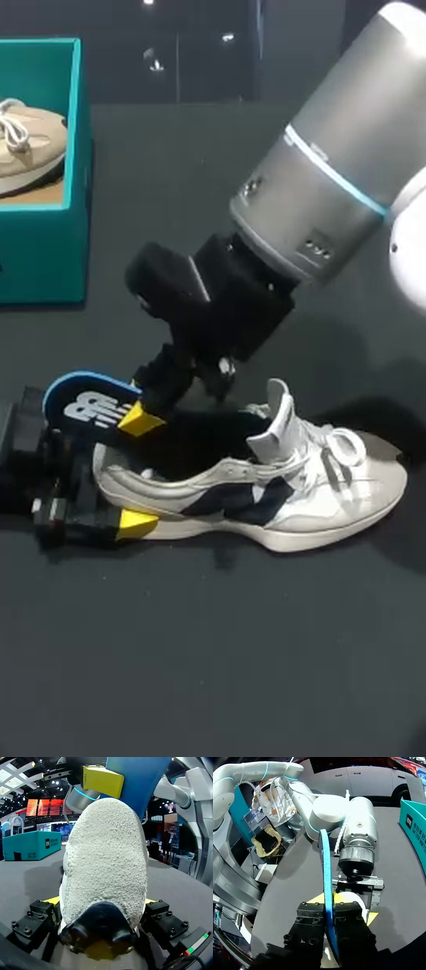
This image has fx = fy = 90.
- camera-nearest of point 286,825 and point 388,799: point 286,825
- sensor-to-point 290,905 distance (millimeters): 282
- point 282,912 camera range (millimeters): 273
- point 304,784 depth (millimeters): 325
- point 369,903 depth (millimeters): 204
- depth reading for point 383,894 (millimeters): 200
